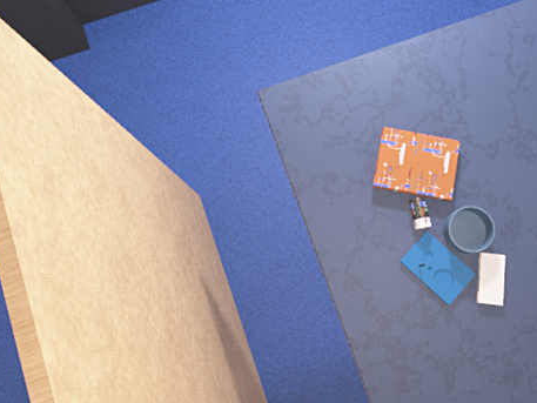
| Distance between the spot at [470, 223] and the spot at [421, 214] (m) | 0.113 |
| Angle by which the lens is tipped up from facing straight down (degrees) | 10 |
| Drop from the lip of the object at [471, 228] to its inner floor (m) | 0.042 |
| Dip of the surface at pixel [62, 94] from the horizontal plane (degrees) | 90 |
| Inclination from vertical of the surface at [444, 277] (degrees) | 89 |
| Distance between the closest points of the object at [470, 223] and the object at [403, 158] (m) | 0.023 |
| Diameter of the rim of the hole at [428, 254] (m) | 0.019 |
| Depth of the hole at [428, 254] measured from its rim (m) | 0.004 |
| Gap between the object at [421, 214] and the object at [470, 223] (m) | 0.028 |
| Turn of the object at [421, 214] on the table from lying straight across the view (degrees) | 79 |
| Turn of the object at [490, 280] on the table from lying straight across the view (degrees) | 82 |
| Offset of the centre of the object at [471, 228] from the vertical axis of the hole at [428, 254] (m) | 0.093 |
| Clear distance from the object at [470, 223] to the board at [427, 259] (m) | 0.009 |
